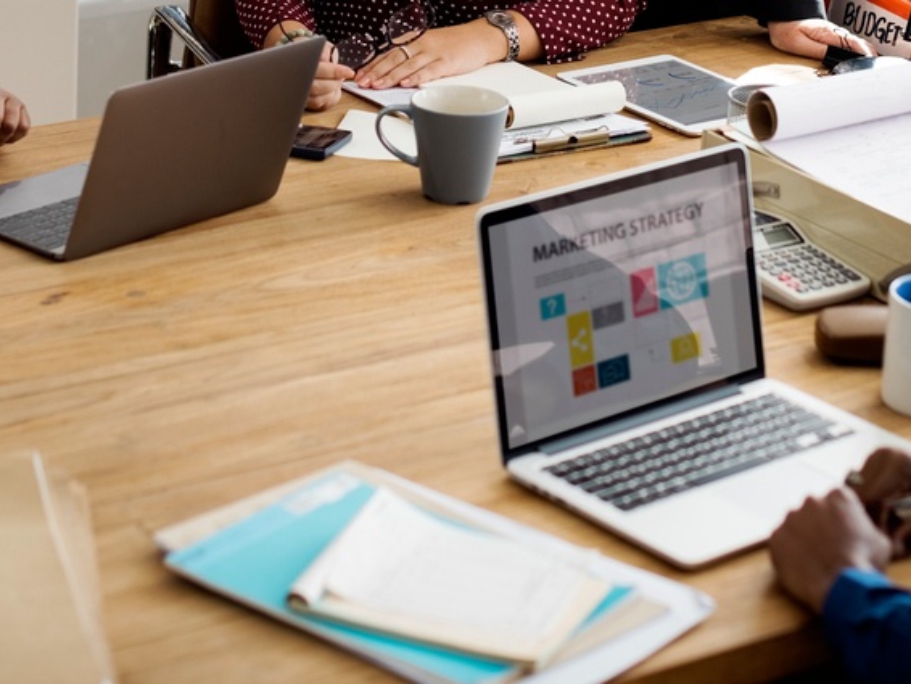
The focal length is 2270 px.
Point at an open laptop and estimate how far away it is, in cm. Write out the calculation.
Pixel: (651, 361)
Endpoints: (557, 190), (754, 544)
Size in pixels = sqrt((754 - 557)^2 + (544 - 190)^2) = 405 px
Actual size ≈ 33.4 cm
Depth = focal length * actual size / size in pixels = 2270 * 33.4 / 405 = 187.2 cm
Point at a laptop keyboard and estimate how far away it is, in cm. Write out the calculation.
Pixel: (697, 453)
Endpoints: (549, 472), (845, 427)
Size in pixels = sqrt((845 - 549)^2 + (472 - 427)^2) = 299 px
Actual size ≈ 24.7 cm
Depth = focal length * actual size / size in pixels = 2270 * 24.7 / 299 = 187.5 cm
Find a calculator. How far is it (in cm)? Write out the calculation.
Pixel: (800, 267)
Endpoints: (754, 234), (853, 298)
Size in pixels = sqrt((853 - 754)^2 + (298 - 234)^2) = 118 px
Actual size ≈ 11.5 cm
Depth = focal length * actual size / size in pixels = 2270 * 11.5 / 118 = 221.2 cm
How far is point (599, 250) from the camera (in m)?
1.871
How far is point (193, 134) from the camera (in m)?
2.236
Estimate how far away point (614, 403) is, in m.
1.894
